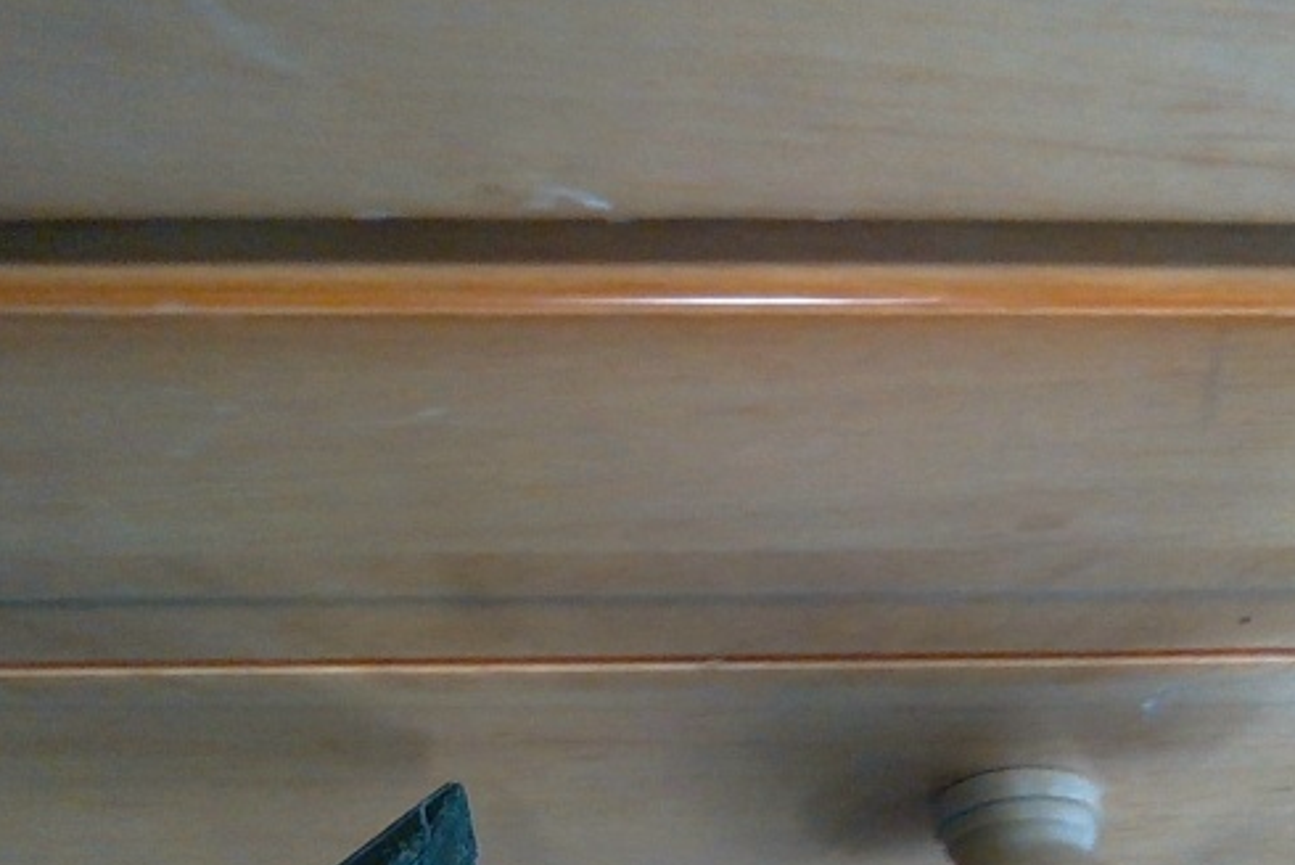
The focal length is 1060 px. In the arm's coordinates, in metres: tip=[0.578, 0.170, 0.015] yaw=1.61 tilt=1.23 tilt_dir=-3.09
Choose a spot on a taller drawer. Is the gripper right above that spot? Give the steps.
Taller drawer: pixel (746, 720)
Going straight down, the gripper lands at: (882, 812)
Error right in the image ≈ -0.013 m
Error up in the image ≈ 0.006 m
Image right, in the arm's axes = (cos(yaw), sin(yaw)) = (cos(1.61), sin(1.61)) = (-0.039, 0.999)
Image up, in the arm's axes = (-sin(yaw), cos(yaw)) = (-0.999, -0.039)
Move = error right · image right + error up · image up = -0.013 · (-0.039, 0.999) + 0.006 · (-0.999, -0.039) = (-0.005, -0.013) m
Target = tip + move = (0.578, 0.170) + (-0.005, -0.013) = (0.573, 0.157) m
Distance to move = √((-0.005)² + (-0.013)²) = 0.014 m
Lined up (within 0.02 m)? 0.014 < 0.02, so yes
